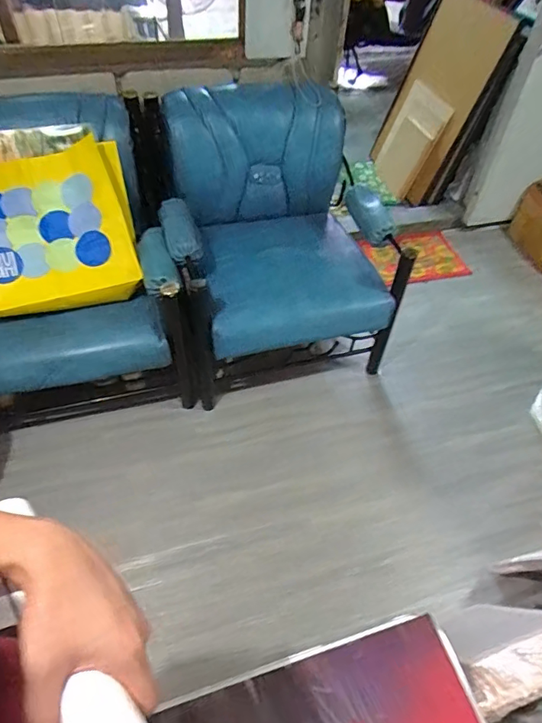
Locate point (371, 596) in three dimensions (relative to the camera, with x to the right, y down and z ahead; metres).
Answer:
(0.281, 0.657, 1.335)

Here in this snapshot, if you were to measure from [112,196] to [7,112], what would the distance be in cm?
54.8

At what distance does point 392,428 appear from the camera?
5.624 feet

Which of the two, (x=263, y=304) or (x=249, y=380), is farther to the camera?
(x=249, y=380)

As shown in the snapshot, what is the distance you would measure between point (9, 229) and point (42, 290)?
20.2cm

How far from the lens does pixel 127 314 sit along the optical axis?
1.512 meters

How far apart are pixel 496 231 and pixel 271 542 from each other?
2093 millimetres

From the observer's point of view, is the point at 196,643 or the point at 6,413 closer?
the point at 196,643

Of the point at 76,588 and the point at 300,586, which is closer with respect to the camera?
the point at 76,588

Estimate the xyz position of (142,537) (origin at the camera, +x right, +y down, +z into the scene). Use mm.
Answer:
(-376, 517, 1400)

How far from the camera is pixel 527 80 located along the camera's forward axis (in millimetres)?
2058

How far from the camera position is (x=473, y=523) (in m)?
1.478

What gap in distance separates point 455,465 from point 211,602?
91.0 centimetres

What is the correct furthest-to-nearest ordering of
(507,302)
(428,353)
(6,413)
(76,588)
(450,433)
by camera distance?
(507,302)
(428,353)
(450,433)
(6,413)
(76,588)

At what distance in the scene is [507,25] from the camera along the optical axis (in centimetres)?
223.0

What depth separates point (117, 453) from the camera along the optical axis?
1.586 m

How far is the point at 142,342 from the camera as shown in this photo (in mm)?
1442

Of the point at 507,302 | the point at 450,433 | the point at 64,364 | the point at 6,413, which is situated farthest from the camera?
the point at 507,302

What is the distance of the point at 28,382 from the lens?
138.9cm

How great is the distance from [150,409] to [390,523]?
35.09 inches

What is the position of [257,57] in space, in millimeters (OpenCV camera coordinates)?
(-50, -1132, 1777)

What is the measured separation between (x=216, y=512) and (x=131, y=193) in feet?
3.742

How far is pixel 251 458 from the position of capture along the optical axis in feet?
5.230
